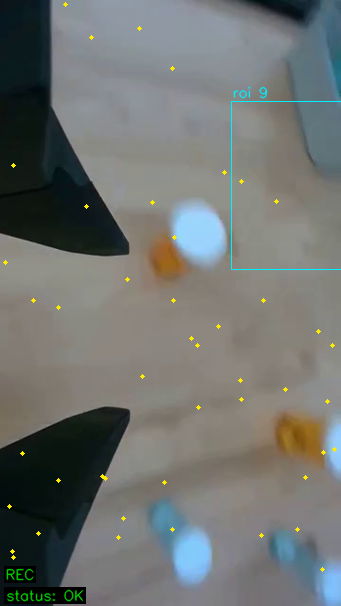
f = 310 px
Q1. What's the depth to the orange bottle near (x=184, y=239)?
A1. 225 mm

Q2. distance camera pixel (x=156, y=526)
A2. 226 mm

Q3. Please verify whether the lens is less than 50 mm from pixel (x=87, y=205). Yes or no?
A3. No

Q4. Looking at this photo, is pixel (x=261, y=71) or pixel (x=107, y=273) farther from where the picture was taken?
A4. Pixel (x=261, y=71)

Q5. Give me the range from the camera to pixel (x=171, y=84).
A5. 329 mm

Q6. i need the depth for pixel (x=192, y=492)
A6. 258 mm

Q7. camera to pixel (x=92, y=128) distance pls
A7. 285 mm

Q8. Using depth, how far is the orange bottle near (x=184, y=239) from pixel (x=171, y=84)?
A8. 218 mm

